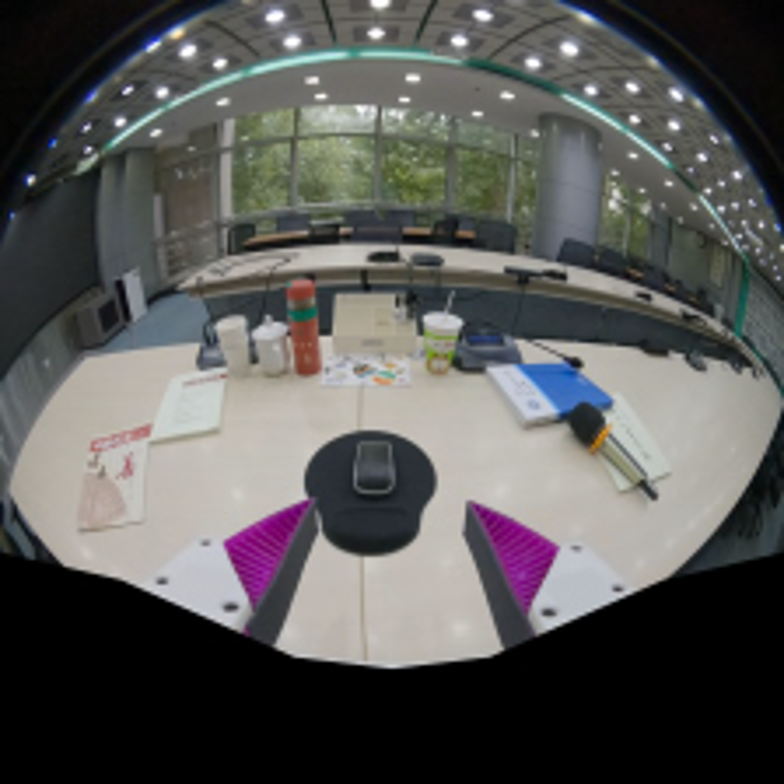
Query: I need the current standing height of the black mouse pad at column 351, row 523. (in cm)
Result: 1.6 centimeters.
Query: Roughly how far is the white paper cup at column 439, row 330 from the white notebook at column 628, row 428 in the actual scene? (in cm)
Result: 51.9 centimeters.
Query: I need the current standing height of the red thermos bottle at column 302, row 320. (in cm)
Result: 22.0 centimeters.
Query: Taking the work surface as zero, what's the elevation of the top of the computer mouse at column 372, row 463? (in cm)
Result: 2.2 centimeters.
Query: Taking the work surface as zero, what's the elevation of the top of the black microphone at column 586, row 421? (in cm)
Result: 7.3 centimeters.
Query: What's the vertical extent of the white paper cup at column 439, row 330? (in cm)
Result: 13.4 centimeters.
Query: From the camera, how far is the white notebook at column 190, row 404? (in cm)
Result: 59.9 centimeters.
